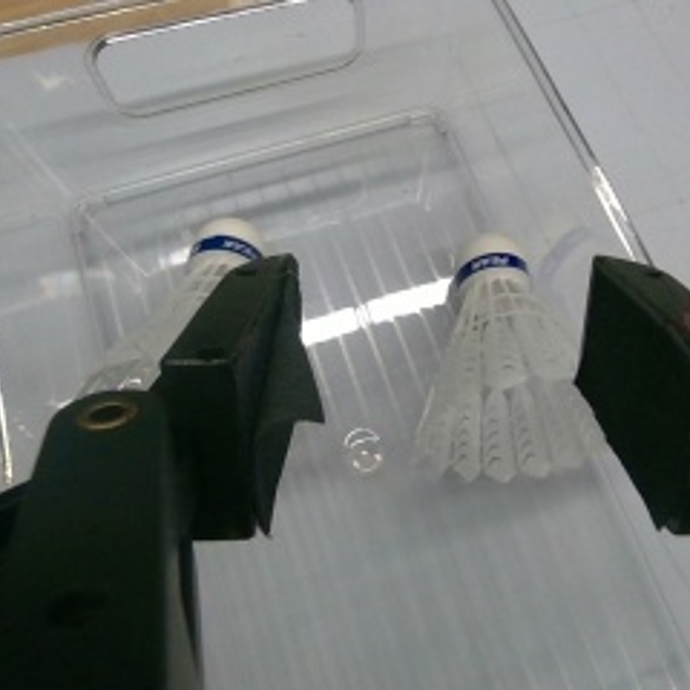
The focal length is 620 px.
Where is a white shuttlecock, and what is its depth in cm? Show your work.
Location: (507, 424)
Opposite edges: (455, 278), (519, 472)
Size in the image = √((519 − 455)² + (472 − 278)²) = 204 px
Actual size ≈ 6.9 cm
Depth = focal length × actual size / size in the image = 620 × 6.9 / 204 = 21.0 cm
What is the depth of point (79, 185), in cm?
23.8
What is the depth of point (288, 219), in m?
0.239
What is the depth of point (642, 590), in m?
0.203
